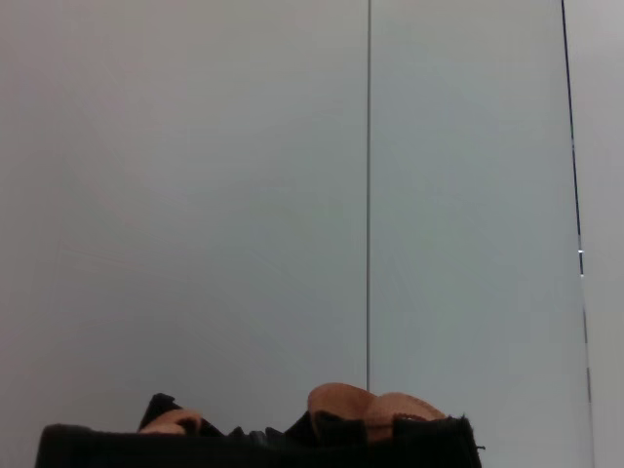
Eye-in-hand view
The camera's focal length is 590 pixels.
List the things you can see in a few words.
Pale grey panels with dark seams, black and tan gripper parts
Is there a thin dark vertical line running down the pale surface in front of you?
Yes, there is.
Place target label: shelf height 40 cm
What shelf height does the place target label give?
40 cm
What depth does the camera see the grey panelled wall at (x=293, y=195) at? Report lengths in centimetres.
56 centimeters or so.
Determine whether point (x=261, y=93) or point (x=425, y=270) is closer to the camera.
Point (x=261, y=93) is closer.
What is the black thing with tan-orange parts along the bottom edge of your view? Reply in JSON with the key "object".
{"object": "part of a gripper"}
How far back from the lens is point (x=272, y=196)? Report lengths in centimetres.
About 55 centimeters from the camera.
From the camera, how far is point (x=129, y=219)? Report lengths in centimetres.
The depth is 46 centimeters.
